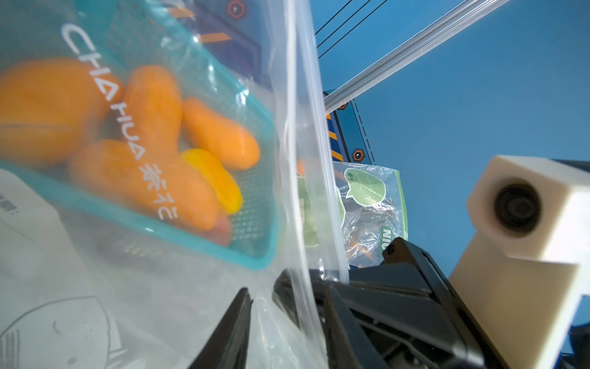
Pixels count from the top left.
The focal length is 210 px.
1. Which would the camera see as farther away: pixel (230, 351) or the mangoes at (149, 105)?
Farther: the mangoes at (149, 105)
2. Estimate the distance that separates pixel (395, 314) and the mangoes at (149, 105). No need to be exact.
Around 33 cm.
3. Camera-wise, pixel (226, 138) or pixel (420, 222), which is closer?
Pixel (226, 138) is nearer.
